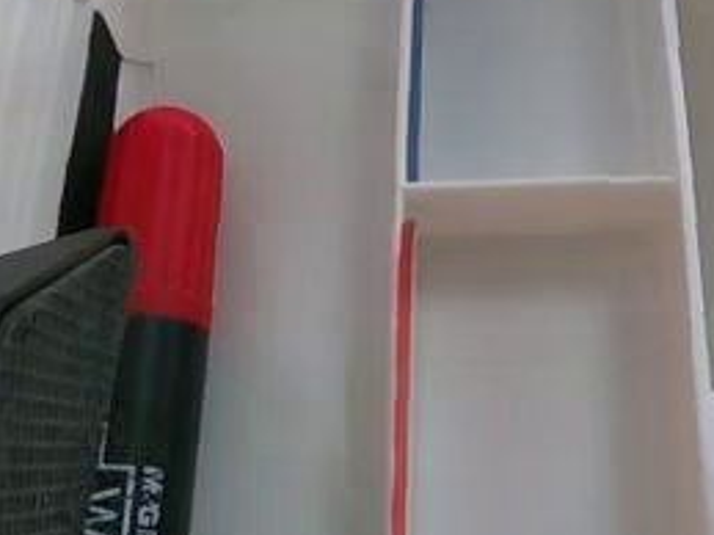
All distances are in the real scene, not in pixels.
The Euclidean distance from pixel [17, 357] to pixel [257, 86] measures 11.8 cm.
The Euclidean distance from pixel [660, 271] to pixel [117, 208] measures 8.2 cm.
The Euclidean distance from pixel [332, 12] to pixel [461, 56] measures 2.5 cm.
From the lens, pixel [257, 86] is about 18.7 cm away.
Between pixel [461, 56] and pixel [17, 357], the one more in the foreground is pixel [17, 357].
Measured from the camera, pixel [117, 208] is 16.8 cm away.
